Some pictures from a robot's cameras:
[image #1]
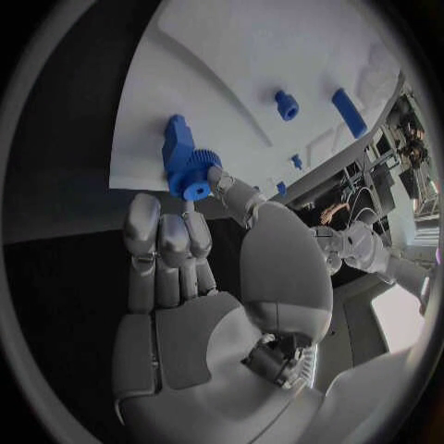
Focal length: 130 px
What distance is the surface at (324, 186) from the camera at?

115.0 cm.

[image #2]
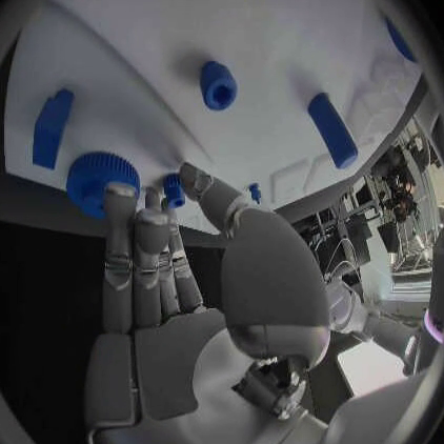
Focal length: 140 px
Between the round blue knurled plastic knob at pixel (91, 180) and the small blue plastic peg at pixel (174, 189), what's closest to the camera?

The round blue knurled plastic knob.

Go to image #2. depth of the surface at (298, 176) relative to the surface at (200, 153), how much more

7.0 cm.

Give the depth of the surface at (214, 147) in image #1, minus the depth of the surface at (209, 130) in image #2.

3.2 cm.

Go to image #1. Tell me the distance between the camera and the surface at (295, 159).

17.2 cm.

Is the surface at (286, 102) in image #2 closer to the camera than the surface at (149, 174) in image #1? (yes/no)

Yes.

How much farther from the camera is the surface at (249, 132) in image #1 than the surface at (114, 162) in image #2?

3.1 cm.

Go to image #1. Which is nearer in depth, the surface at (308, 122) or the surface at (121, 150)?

The surface at (121, 150).

